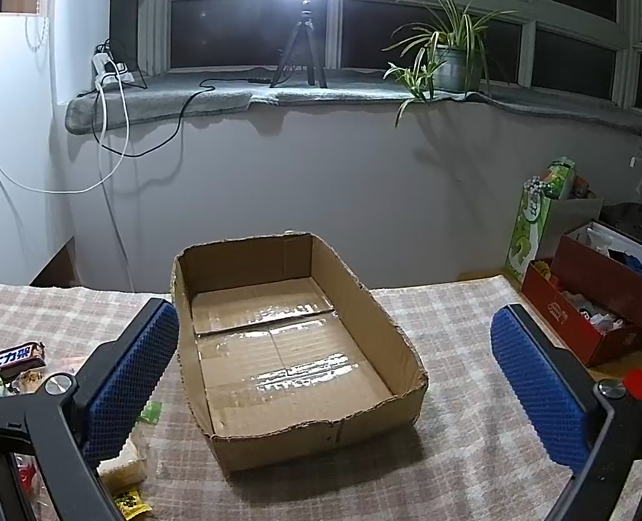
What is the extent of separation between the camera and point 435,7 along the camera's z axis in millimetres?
1230

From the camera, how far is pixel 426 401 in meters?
0.314

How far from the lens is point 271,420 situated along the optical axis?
0.291 m

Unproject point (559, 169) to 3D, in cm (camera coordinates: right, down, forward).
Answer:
(55.9, -19.2, 76.2)

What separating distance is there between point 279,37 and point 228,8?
234 mm

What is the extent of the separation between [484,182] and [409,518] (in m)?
0.771

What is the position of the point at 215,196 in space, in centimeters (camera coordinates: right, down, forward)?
(-22.0, -12.9, 77.6)

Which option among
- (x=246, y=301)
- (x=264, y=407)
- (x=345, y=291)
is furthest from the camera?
(x=246, y=301)

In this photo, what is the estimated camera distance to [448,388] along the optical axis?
325mm

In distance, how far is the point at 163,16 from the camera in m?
1.152

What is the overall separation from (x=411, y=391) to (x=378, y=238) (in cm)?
63.2

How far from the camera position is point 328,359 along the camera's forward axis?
35.8 cm

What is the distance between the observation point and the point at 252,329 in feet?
1.281

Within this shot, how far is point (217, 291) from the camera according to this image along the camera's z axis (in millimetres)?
439

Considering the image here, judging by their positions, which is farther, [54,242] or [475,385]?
[54,242]

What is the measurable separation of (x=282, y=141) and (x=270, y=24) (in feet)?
2.747

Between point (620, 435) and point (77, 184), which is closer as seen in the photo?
point (620, 435)
